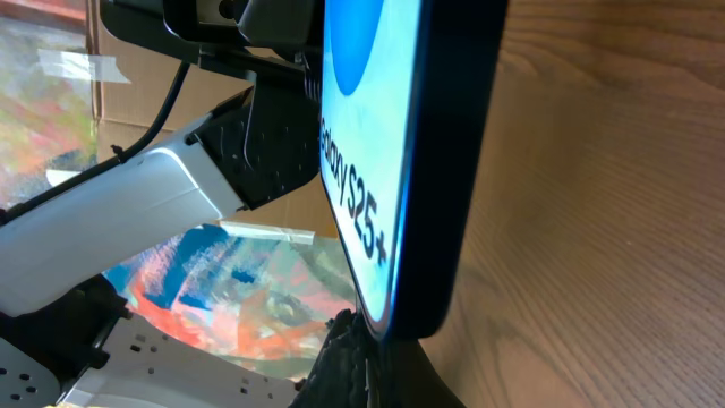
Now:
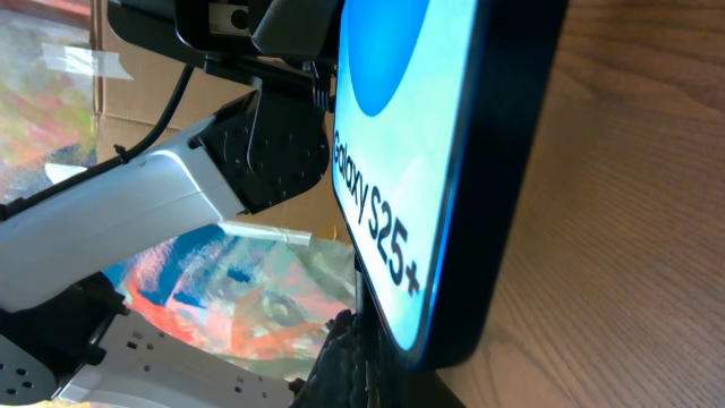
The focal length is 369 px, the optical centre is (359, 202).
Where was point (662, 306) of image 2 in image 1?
[675, 298]
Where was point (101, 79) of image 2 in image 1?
[99, 84]
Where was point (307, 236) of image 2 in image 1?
[310, 235]
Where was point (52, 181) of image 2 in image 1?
[52, 186]
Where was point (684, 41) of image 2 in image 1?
[693, 21]
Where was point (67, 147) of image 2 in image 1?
[67, 153]
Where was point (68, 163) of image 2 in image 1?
[69, 169]
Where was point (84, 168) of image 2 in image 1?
[83, 171]
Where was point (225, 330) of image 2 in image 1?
[232, 331]
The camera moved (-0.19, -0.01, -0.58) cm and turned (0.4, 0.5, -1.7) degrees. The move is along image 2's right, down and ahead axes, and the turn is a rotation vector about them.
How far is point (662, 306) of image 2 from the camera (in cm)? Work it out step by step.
In image 1: (675, 298)
Lens distortion: small
Without the rotation = (675, 298) rotated by (-0.4, -0.5, 1.7) degrees = (667, 309)
Shift in x = 667 − 662 = 5 px, too small to triangulate
Depth by eye ≈ 18.8 cm
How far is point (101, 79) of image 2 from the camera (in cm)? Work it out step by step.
In image 1: (99, 84)
Lens distortion: small
Without the rotation = (99, 84) rotated by (-0.4, -0.5, 1.7) degrees = (98, 78)
Shift in x = 98 − 101 = -3 px, too small to triangulate
Depth by eye ≈ 75.0 cm
